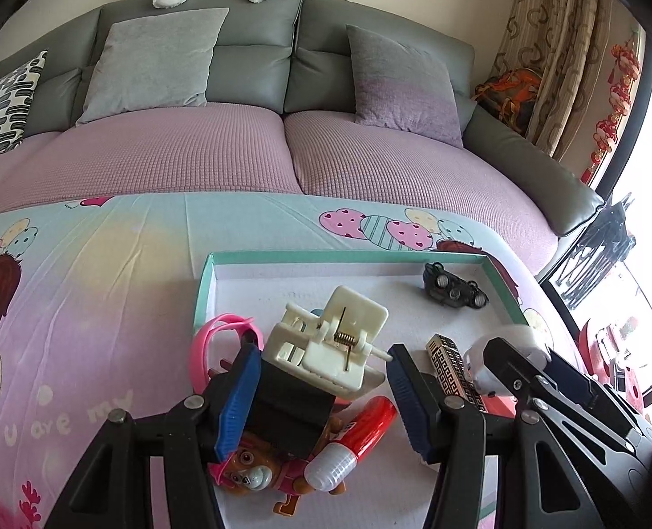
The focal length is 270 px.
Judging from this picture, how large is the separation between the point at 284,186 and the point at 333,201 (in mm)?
99

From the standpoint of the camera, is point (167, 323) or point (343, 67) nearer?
point (167, 323)

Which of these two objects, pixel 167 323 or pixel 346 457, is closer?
pixel 346 457

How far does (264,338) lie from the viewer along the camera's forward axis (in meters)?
0.189

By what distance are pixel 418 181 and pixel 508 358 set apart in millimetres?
421

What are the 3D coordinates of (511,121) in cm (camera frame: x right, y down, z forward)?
(85.7, -67.9, 92.7)

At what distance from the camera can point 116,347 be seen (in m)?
0.153

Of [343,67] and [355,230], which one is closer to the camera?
[355,230]

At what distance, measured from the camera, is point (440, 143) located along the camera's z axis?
737 millimetres

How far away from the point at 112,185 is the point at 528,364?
486mm

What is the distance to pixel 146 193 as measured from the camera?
1.016 ft

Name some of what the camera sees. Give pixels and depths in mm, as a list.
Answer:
- black toy car (454, 285): 235 mm
- dog toy (251, 467): 102 mm
- black block (287, 410): 106 mm
- red-and-white capsule (362, 432): 126 mm

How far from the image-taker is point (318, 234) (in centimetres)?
28.8

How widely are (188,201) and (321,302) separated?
201 millimetres

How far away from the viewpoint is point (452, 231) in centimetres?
35.9

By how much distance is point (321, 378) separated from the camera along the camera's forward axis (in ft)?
0.286

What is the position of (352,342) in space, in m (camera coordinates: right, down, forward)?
(0.010, 0.028, 0.095)

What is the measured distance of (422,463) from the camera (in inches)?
5.60
